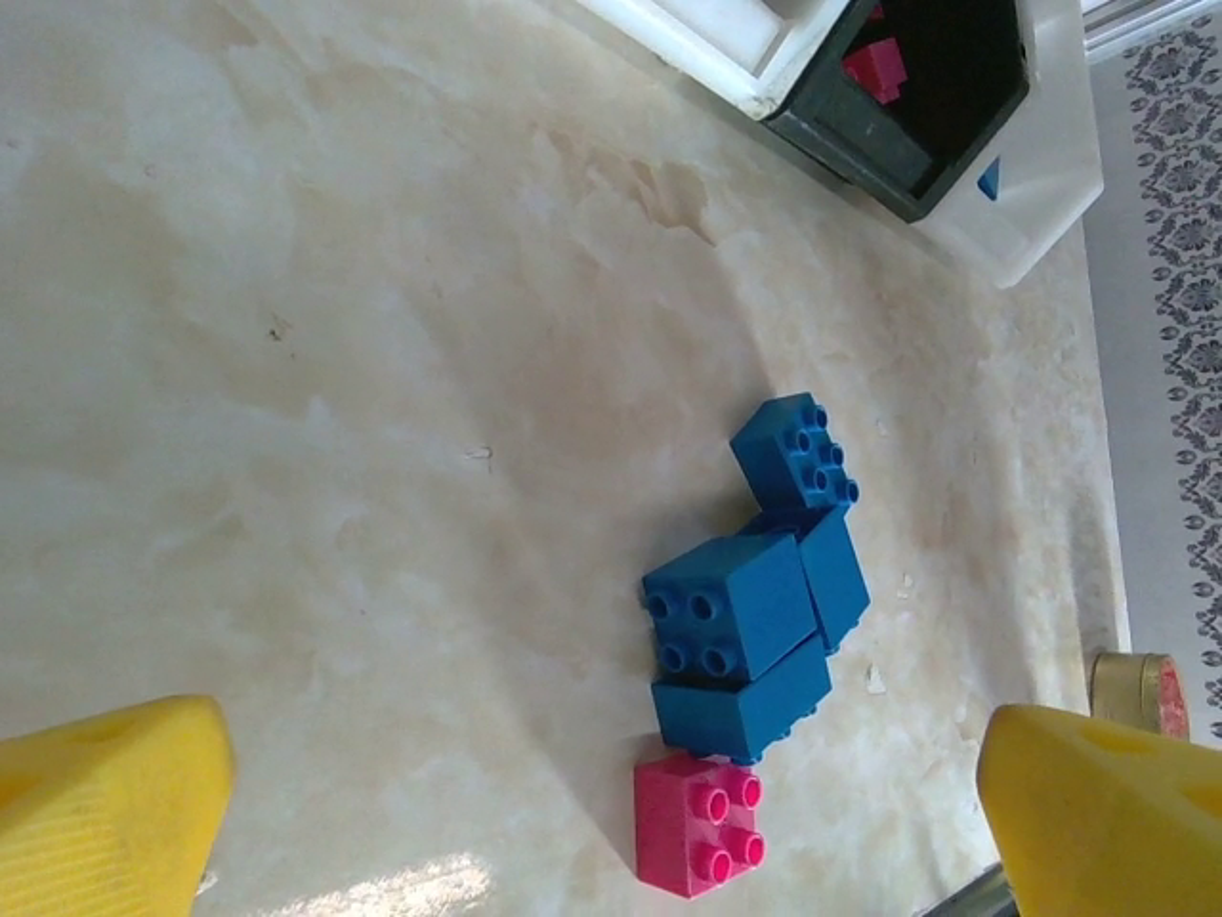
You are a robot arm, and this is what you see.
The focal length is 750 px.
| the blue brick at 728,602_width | 4.8 cm. |
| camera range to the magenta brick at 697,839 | 20.5 cm. |
